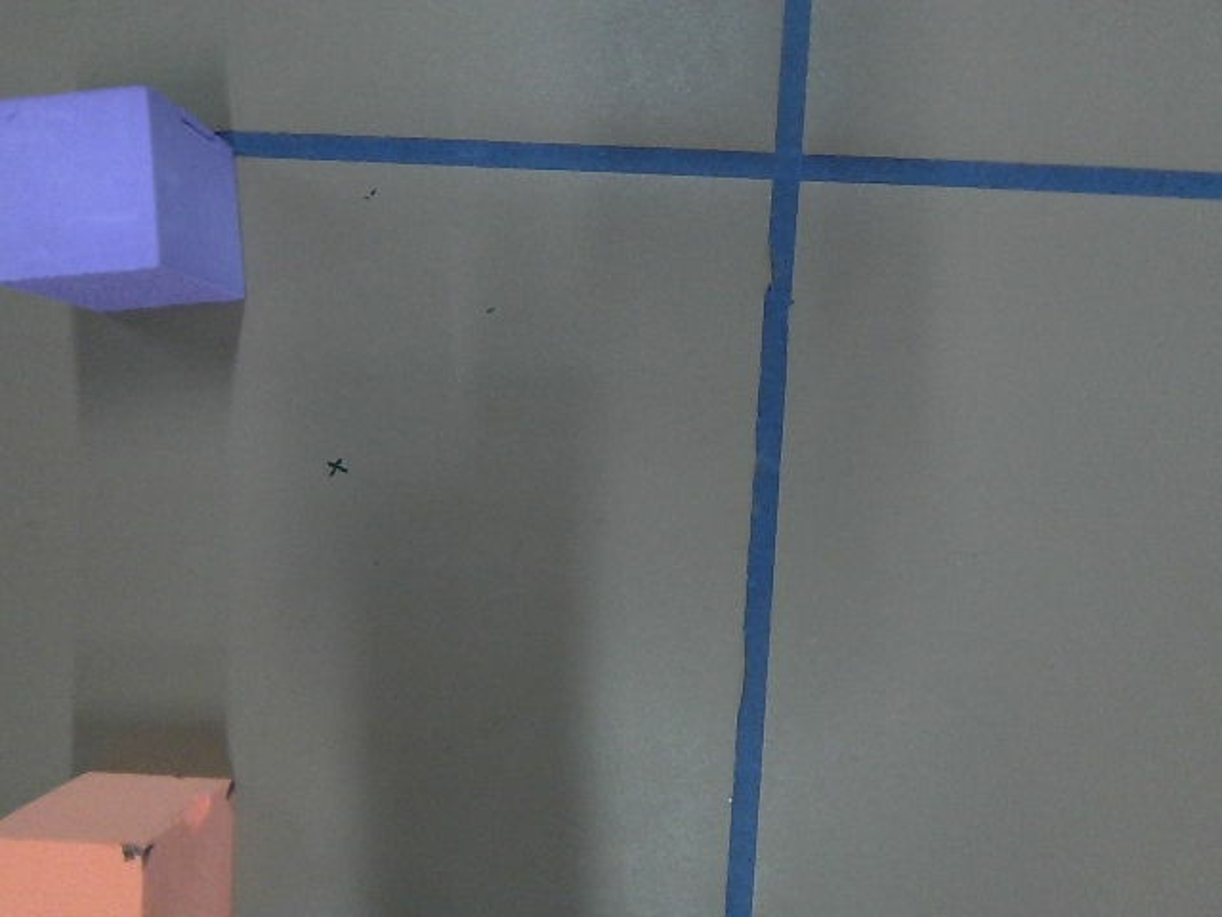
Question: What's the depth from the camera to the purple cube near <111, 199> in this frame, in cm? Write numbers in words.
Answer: twenty-eight centimetres

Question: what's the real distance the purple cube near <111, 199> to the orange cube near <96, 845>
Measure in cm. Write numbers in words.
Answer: twenty-one centimetres

